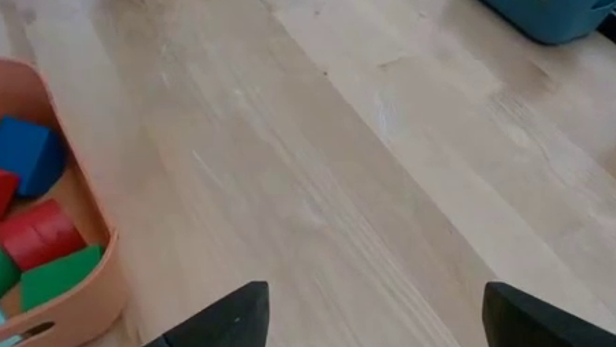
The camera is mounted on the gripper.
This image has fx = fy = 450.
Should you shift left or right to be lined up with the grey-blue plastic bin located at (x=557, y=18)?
right
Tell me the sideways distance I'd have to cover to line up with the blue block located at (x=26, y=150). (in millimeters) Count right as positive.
-176
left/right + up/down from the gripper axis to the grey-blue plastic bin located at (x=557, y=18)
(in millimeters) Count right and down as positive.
184, -85
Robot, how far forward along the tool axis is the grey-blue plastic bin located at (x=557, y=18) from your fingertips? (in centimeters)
33.1
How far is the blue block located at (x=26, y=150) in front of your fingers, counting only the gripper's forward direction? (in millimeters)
137
